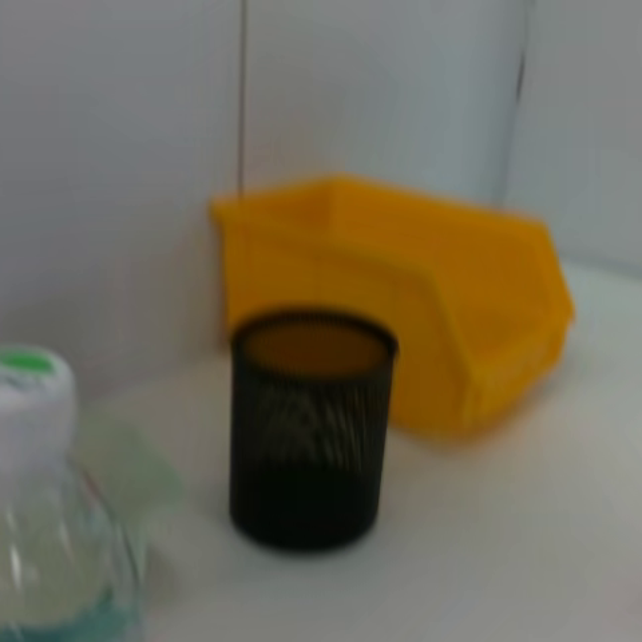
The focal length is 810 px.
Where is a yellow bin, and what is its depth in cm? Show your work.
Pixel: (466, 281)
Edge pixels: (225, 269), (562, 347)
Size in pixels = √((562 - 225)² + (347 - 269)²) = 346 px
Physical size ≈ 23.1 cm
Depth = focal length × physical size / size in pixels = 810 × 23.1 / 346 = 54.1 cm
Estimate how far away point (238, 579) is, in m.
0.366
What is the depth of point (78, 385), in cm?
51.0
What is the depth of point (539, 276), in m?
0.538
